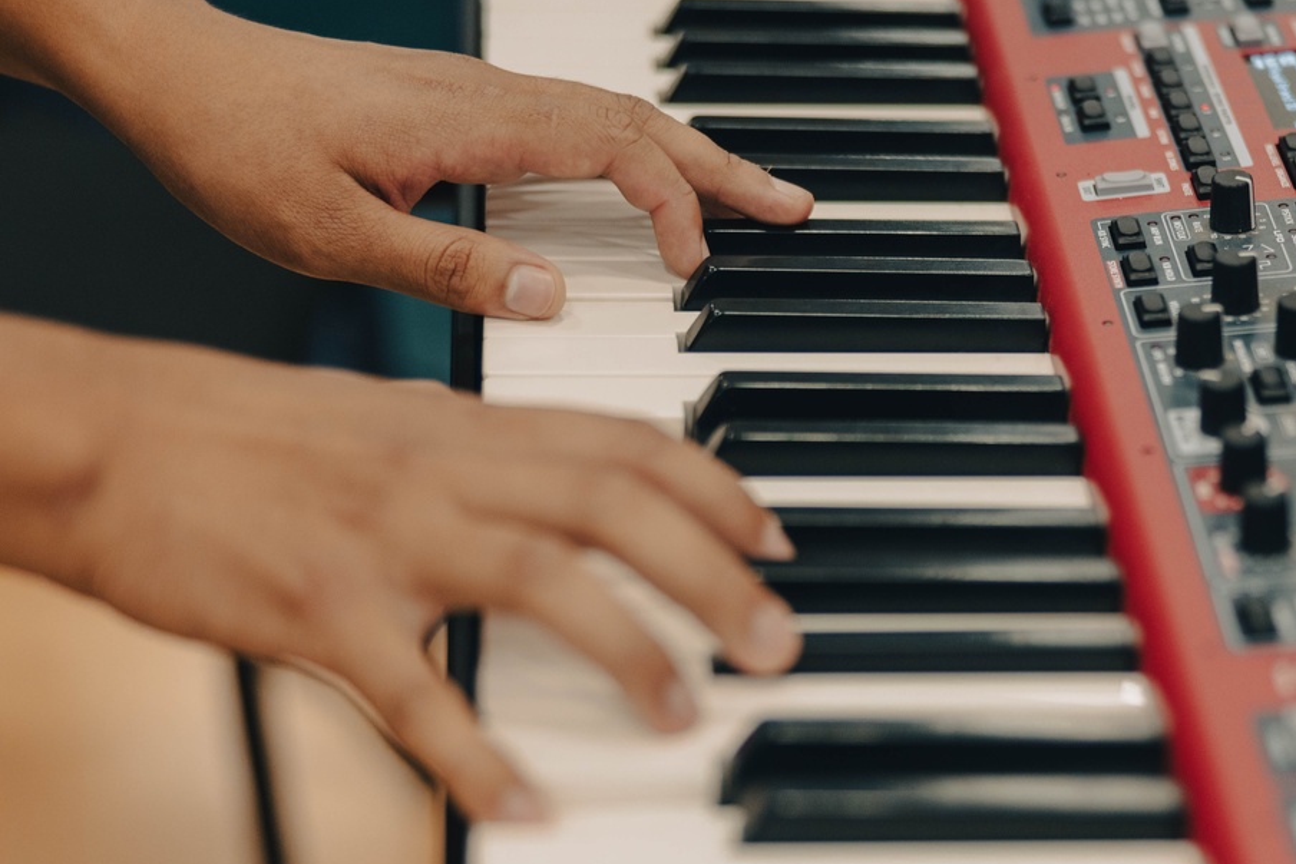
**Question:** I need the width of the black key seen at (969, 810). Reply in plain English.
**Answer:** A gripper closing on the black key seen at (969, 810) needs an opening of about 1.3 cm.

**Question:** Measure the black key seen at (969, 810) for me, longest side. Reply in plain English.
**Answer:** Measured along its longest side, the black key seen at (969, 810) is about 9.2 cm.

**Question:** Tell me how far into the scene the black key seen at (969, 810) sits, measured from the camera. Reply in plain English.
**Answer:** In this image, the depth of the black key seen at (969, 810) is roughly 50.7 cm.

